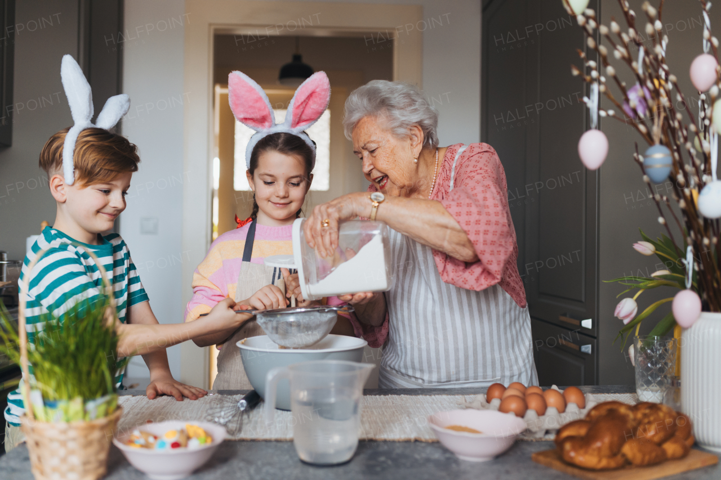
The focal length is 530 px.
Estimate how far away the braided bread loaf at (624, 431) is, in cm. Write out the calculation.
Edges: (555, 439), (691, 427)
True size ≈ 17.9 cm
Size in the image = √((691 − 555)² + (439 − 427)²) = 137 px
Distance from the camera = focal length × true size ÷ size in the image = 530 × 17.9 ÷ 137 = 69.2 cm
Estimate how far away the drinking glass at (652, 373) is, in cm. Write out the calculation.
Edges: (655, 336), (653, 402)
True size ≈ 11.4 cm
Size in the image = √((655 − 653)² + (402 − 336)²) = 66 px
Distance from the camera = focal length × true size ÷ size in the image = 530 × 11.4 ÷ 66 = 91.5 cm
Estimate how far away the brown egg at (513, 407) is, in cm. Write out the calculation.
Edges: (500, 401), (527, 408)
True size ≈ 4.3 cm
Size in the image = √((527 − 500)² + (408 − 401)²) = 28 px
Distance from the camera = focal length × true size ÷ size in the image = 530 × 4.3 ÷ 28 = 81.4 cm
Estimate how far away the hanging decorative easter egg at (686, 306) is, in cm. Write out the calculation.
Edges: (686, 289), (686, 328)
True size ≈ 5.3 cm
Size in the image = 328 − 289 = 39 px
Distance from the camera = focal length × true size ÷ size in the image = 530 × 5.3 ÷ 39 = 72.0 cm
